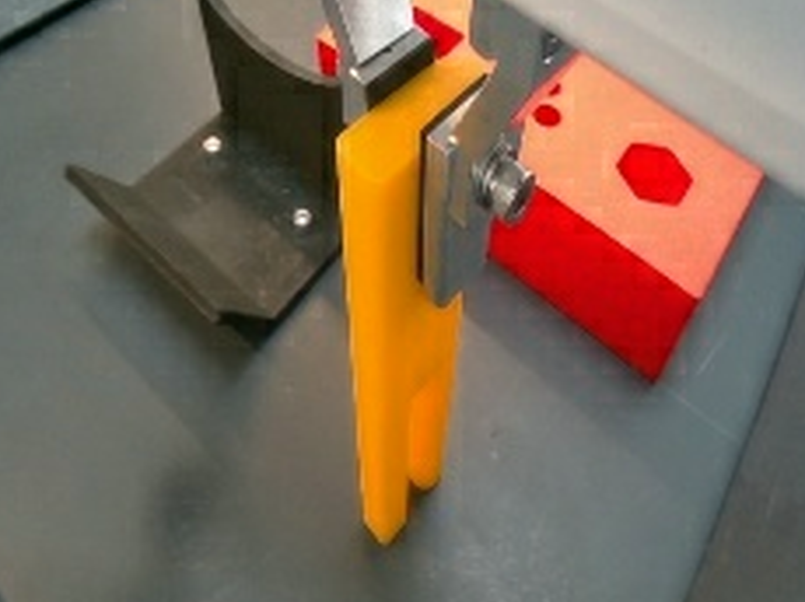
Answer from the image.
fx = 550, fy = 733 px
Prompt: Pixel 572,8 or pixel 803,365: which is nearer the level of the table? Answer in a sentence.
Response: Of pixel 572,8 and pixel 803,365, pixel 803,365 is lower.

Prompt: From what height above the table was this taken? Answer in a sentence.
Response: The camera is 22.7 cm above the table.

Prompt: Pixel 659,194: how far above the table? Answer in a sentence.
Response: Measured up from the table, pixel 659,194 is at 3.3 cm.

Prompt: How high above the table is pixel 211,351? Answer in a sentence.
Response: Relative to the table, the height of pixel 211,351 is 0.0 cm.

